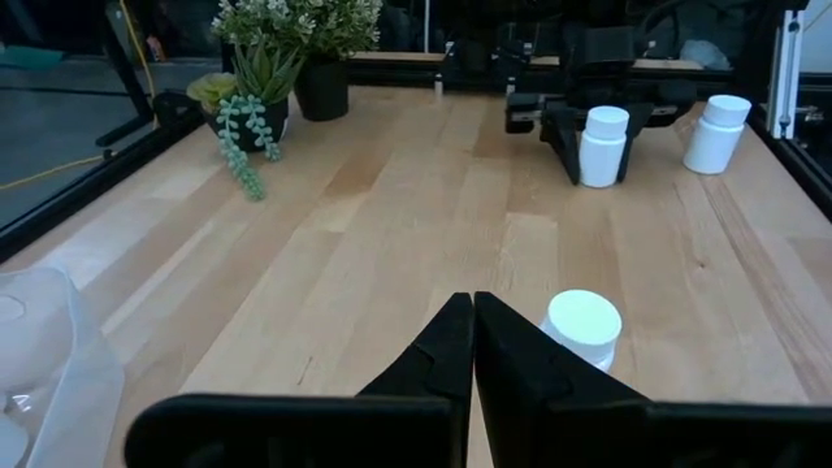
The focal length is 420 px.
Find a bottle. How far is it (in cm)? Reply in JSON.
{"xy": [607, 118], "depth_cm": 39.1}
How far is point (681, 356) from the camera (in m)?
0.272
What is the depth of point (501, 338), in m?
0.077
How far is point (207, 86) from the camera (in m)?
0.482
